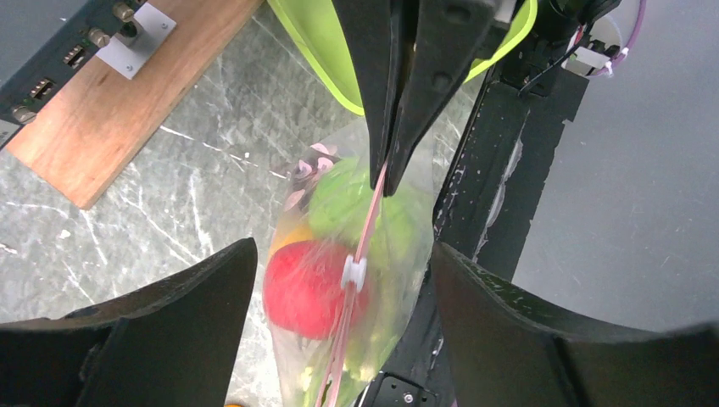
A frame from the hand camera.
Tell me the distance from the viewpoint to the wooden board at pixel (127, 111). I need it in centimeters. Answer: 48.2
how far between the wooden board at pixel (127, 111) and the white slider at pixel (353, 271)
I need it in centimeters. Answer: 46.5
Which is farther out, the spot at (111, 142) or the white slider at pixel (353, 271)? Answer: spot at (111, 142)
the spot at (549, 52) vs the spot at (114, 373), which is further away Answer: spot at (549, 52)
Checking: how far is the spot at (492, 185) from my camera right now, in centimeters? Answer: 47.8
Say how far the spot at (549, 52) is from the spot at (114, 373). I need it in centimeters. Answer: 56.9
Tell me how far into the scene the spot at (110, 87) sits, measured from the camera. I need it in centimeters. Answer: 48.7
